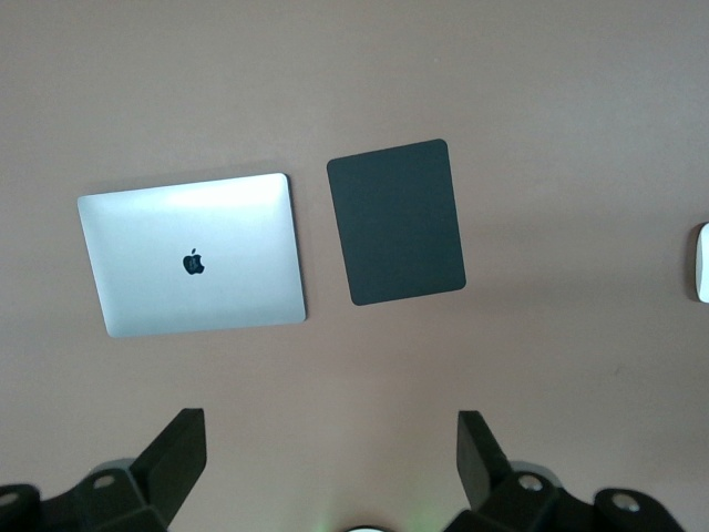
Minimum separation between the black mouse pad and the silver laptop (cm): 5.5
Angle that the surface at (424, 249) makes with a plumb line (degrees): 89
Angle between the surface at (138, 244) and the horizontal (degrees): 1
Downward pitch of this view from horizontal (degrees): 79
